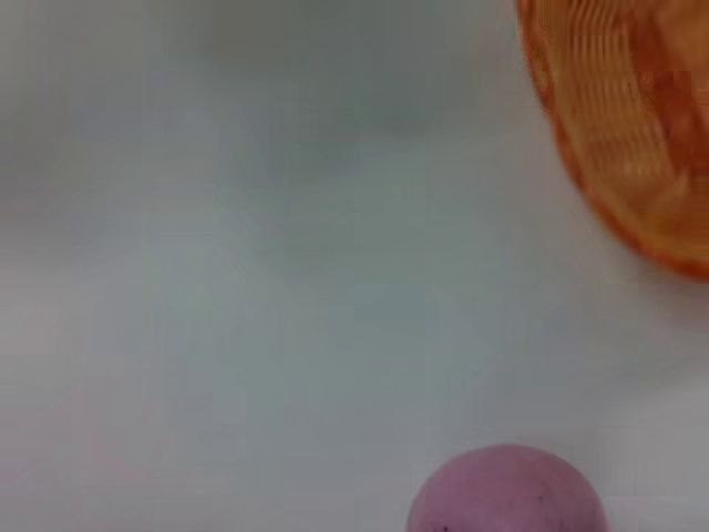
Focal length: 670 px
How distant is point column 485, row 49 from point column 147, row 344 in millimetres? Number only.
190

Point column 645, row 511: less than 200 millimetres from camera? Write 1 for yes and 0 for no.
0

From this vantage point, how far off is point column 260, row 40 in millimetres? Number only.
308

